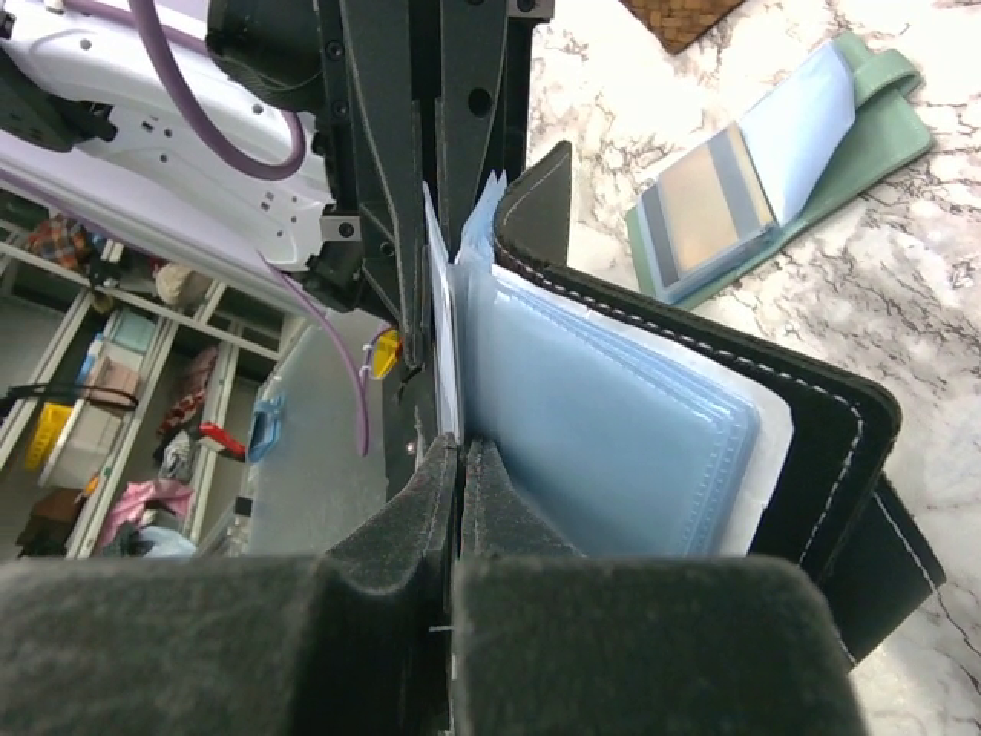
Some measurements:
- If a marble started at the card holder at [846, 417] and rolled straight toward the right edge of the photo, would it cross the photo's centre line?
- no
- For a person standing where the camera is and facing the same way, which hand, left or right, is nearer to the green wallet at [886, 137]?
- right
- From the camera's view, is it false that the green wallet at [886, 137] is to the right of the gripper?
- no
